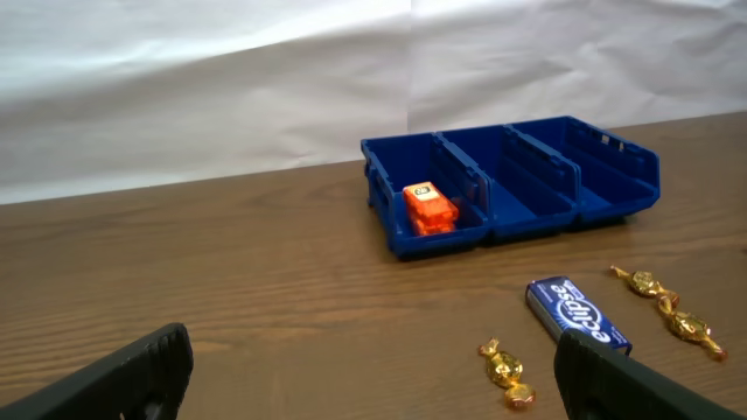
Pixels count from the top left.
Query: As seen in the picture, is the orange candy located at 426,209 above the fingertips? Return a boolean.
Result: True.
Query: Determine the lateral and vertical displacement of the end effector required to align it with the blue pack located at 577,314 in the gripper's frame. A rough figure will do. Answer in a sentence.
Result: To line the gripper up with the blue pack located at 577,314 in its own frame, it should move 15 cm right and 13 cm down.
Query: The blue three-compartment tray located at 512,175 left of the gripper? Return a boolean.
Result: false
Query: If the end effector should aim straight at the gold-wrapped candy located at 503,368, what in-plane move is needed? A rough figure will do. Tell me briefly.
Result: Roughly 9 cm right and 15 cm down.
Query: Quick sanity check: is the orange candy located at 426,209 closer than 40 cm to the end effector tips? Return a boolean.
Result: true
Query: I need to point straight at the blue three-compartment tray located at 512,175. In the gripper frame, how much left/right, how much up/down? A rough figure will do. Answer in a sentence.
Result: It's 17 cm right and 10 cm down in the gripper's frame.
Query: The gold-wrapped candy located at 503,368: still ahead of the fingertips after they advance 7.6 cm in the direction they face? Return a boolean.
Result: true
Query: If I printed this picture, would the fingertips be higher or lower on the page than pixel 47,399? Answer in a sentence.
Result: In the picture, the fingertips appear higher than pixel 47,399.
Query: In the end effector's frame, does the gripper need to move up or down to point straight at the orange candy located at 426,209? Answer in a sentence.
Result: In the end effector's frame, pointing straight at the orange candy located at 426,209 requires the gripper to move down.
